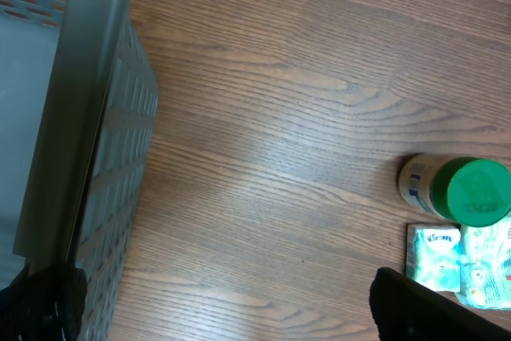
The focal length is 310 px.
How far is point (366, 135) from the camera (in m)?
0.37
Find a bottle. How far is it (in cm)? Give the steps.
Location: (462, 188)
Edges: (453, 221), (462, 156)
Apparent span = sqrt((462 - 453)^2 + (221 - 156)^2) = 66 px
Actual span ≈ 6.3 cm
Distance = focal length * actual span / apparent span = 310 * 6.3 / 66 = 29.6 cm
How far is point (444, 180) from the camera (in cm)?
29.1
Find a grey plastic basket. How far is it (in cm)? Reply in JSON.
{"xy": [39, 91], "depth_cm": 35.1}
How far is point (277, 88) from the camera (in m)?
0.36
